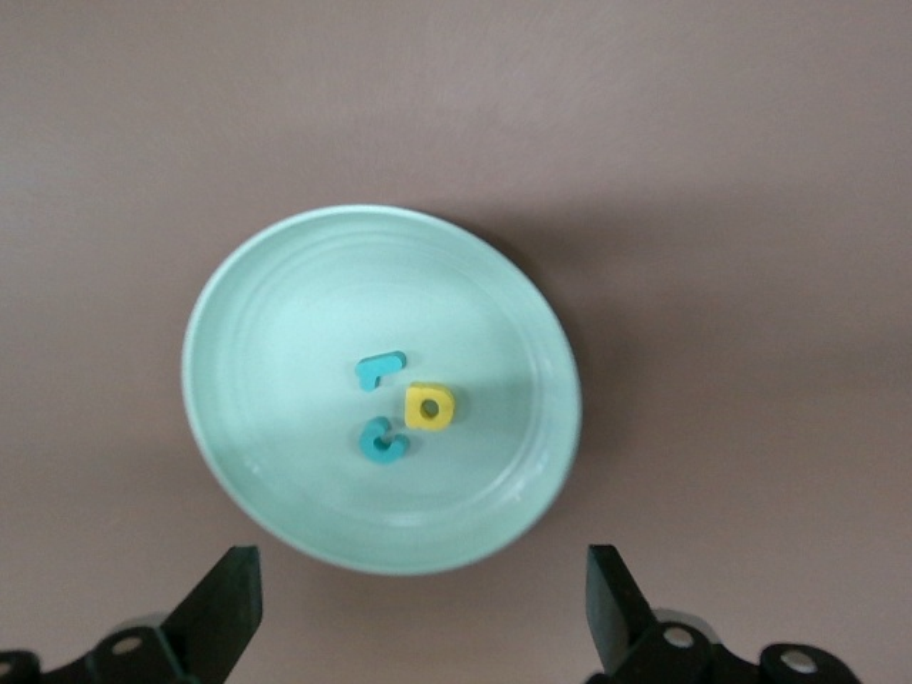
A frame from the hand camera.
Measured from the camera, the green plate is 275 millimetres away.
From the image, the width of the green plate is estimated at 195 millimetres.
